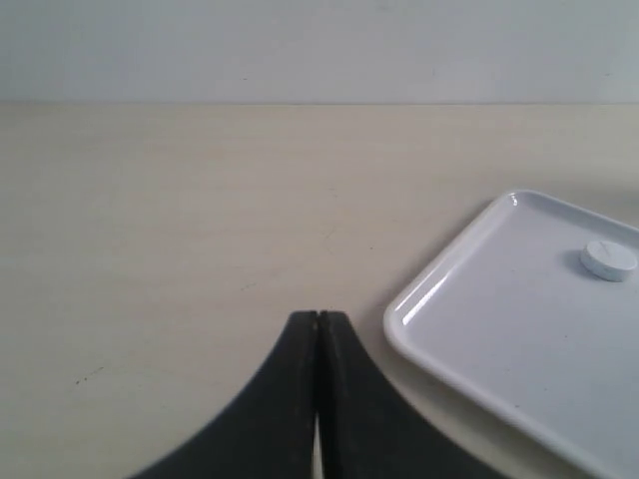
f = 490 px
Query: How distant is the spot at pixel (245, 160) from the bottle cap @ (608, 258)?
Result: approximately 36.0 centimeters
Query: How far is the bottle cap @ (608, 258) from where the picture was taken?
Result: approximately 39.8 centimeters
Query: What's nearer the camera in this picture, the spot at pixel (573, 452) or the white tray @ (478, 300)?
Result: the spot at pixel (573, 452)
